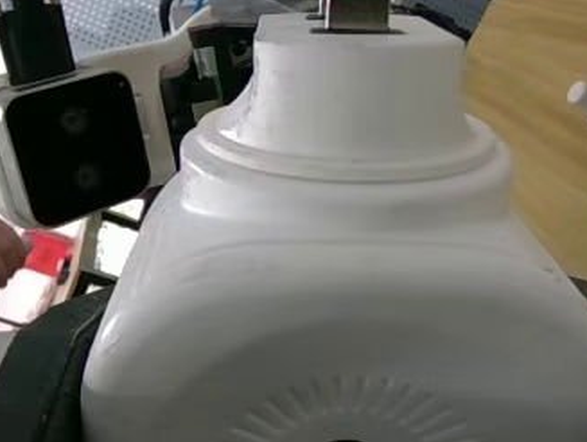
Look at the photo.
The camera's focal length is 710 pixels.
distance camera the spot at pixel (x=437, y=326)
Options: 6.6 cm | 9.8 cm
6.6 cm
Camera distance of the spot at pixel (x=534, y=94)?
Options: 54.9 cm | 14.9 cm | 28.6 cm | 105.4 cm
54.9 cm
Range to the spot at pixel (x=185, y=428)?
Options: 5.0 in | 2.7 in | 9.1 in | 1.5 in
2.7 in
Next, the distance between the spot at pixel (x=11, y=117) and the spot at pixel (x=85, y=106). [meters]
0.021 m
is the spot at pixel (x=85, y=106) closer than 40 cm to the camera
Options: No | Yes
Yes
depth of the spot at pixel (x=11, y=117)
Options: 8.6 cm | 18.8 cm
18.8 cm
